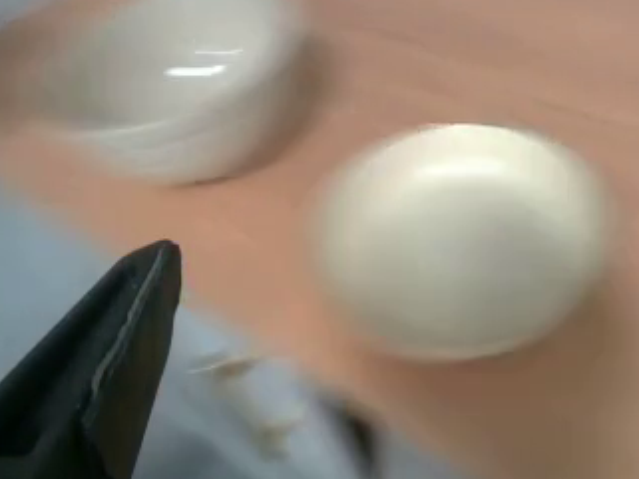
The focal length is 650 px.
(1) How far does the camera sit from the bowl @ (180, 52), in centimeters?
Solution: Approx. 43.9 centimeters.
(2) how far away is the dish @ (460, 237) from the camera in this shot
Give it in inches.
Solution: Approx. 11.9 inches.
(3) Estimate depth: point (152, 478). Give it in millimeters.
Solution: Approx. 1052 millimeters.
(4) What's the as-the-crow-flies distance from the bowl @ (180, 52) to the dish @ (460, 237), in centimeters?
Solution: Approx. 23.9 centimeters.
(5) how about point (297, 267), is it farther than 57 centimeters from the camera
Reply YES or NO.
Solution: NO.
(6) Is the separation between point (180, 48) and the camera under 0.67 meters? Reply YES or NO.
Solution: YES.
